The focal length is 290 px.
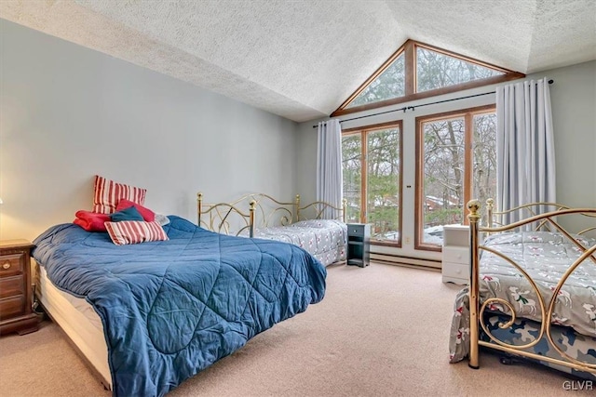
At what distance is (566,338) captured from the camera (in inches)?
58.0

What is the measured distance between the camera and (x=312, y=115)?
16.2 ft

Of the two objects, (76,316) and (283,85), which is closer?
(76,316)

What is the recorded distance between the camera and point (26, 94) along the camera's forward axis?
2.46 meters

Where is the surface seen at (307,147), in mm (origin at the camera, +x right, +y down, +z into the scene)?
(175, -914, 5234)

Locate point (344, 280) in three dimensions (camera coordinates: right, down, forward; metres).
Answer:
(0.54, 0.96, 3.43)

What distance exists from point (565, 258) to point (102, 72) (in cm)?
429

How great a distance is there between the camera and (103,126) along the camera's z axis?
2902mm

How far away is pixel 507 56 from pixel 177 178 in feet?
13.0

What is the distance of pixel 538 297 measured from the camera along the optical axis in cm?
145

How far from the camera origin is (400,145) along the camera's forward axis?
4.27 metres

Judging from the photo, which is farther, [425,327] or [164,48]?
[164,48]

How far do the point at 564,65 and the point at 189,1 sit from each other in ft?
12.5

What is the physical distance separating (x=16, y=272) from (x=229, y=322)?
5.79 ft

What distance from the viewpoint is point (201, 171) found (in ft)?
12.4

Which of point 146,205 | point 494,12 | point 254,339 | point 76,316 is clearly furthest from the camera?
point 146,205

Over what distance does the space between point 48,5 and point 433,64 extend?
4.18 metres

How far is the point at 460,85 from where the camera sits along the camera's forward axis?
3.81 meters

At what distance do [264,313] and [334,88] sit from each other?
3578mm

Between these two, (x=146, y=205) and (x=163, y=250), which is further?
(x=146, y=205)

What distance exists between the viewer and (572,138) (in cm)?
311

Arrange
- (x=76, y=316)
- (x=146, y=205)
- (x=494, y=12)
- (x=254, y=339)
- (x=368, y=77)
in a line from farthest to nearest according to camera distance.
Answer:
(x=368, y=77) > (x=146, y=205) > (x=494, y=12) > (x=254, y=339) > (x=76, y=316)

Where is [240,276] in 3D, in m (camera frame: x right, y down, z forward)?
(-0.33, 0.45, 1.68)
